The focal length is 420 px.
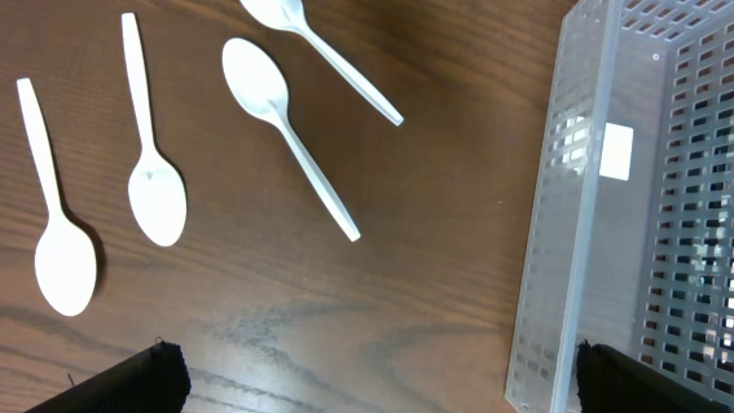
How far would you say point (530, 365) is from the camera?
0.949 ft

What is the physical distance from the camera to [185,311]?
0.30m

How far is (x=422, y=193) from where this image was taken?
32.5 cm

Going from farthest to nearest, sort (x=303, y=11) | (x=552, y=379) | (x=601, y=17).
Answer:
(x=303, y=11)
(x=601, y=17)
(x=552, y=379)

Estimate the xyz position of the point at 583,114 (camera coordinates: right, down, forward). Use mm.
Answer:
(144, -61, 276)

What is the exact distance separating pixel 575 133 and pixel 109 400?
29.5 centimetres

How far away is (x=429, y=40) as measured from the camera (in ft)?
1.10

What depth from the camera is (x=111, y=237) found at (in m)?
0.30

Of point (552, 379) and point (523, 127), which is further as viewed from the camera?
point (523, 127)

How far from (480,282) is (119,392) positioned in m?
0.29

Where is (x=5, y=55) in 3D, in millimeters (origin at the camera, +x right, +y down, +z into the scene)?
(-251, -105, 299)

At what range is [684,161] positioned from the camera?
0.32 m

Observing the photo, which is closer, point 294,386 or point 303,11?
point 294,386

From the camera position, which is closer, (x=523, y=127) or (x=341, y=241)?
(x=341, y=241)

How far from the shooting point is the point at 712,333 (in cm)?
27.2

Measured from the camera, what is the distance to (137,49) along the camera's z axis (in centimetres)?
30.9

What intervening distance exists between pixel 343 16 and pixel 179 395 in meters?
0.30

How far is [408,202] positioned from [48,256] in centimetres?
25.5

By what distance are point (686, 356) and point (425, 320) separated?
0.19 meters

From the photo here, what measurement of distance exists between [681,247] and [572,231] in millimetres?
125

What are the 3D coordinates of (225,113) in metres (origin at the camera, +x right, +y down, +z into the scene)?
(-0.103, -0.068, 0.313)

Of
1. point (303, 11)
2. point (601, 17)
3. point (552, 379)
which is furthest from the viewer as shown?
point (303, 11)

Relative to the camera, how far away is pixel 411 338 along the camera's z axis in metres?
0.32
